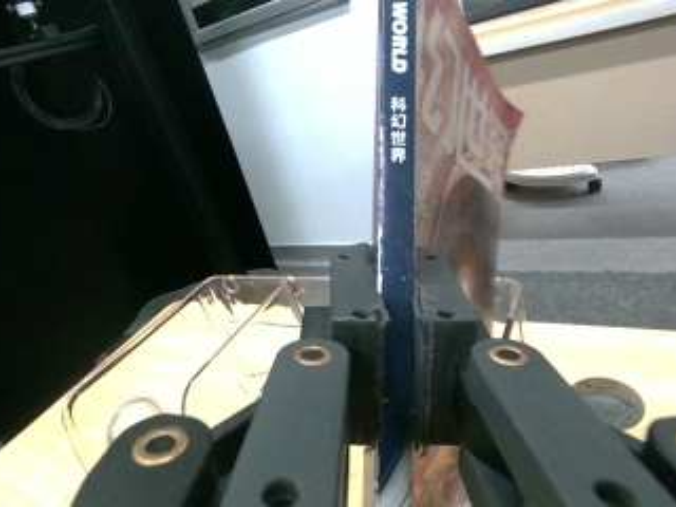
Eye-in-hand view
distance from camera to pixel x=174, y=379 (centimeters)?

about 34.4 centimeters

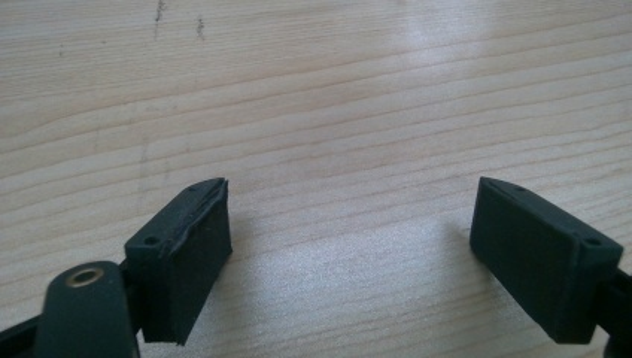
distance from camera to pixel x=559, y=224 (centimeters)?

about 6.4 centimeters

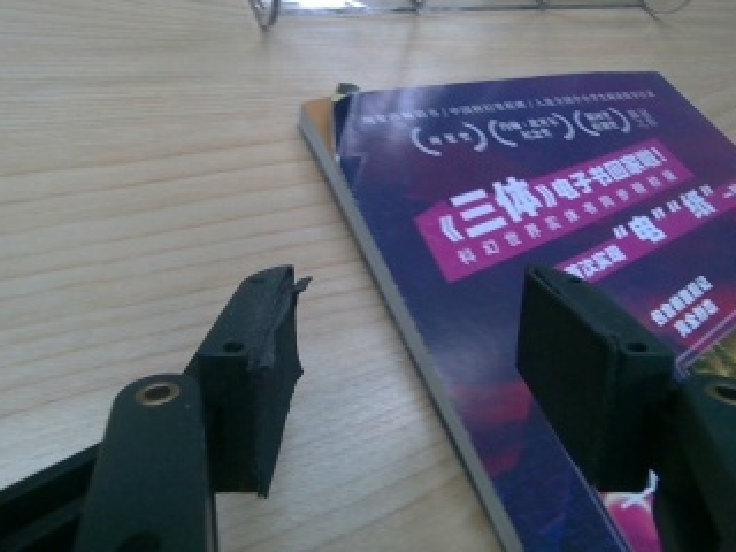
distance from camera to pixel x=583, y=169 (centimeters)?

about 18.8 centimeters

